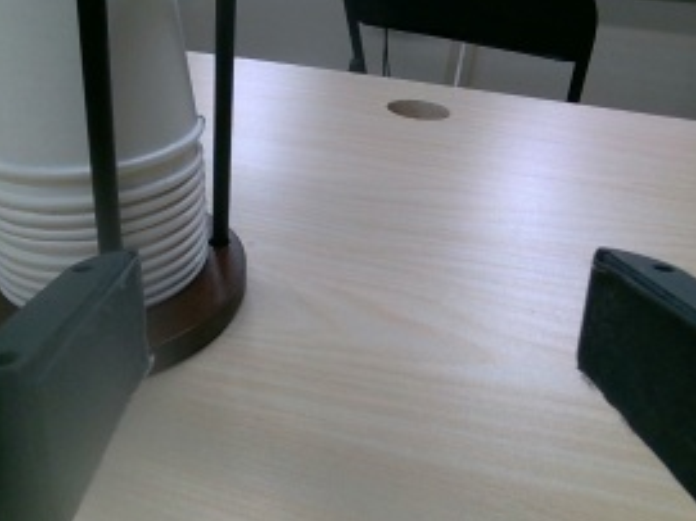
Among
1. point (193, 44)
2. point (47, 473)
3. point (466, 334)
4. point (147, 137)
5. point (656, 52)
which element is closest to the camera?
point (47, 473)

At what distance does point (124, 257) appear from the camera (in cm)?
9.5

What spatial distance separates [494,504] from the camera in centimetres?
15.1

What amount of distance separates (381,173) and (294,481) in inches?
8.23

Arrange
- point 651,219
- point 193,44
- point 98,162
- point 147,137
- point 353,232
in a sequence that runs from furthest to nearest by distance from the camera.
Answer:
point 193,44 → point 651,219 → point 353,232 → point 147,137 → point 98,162

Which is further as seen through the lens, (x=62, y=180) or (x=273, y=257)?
(x=273, y=257)

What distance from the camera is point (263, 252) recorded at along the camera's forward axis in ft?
0.798

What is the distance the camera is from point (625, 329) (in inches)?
3.24

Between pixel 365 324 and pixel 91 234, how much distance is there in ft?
0.329

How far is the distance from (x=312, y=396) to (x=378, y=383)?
0.023 meters

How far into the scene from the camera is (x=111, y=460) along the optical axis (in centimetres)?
14.9

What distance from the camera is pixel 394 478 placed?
0.506 ft

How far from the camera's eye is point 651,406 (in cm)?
8.0

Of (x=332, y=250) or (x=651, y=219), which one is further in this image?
(x=651, y=219)

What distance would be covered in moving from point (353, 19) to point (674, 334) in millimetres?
1064

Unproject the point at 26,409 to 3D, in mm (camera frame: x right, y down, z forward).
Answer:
(-36, 17, 61)

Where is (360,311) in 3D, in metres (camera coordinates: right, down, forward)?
(0.005, 0.019, 0.214)

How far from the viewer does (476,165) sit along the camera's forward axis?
0.347 metres

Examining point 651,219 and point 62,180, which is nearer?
point 62,180

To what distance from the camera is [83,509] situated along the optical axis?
13.7 centimetres

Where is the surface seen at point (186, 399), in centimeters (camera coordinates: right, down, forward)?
(-5.0, 4.2, 16.9)

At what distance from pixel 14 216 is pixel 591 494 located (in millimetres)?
181

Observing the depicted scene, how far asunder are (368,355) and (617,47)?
1.447 metres
